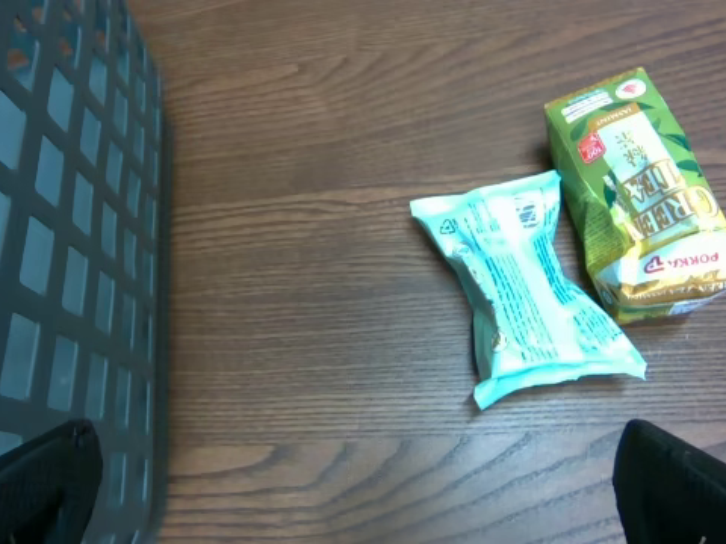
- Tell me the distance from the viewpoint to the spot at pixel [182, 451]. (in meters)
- 0.278 meters.
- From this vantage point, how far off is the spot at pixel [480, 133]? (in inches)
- 13.3 inches.
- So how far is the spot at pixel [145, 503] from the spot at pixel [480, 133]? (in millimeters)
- 294 millimeters.
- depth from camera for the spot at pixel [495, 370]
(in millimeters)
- 240 millimeters.
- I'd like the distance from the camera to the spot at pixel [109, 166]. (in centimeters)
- 23.7 centimeters.
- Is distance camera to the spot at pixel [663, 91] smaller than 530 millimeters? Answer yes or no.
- Yes.
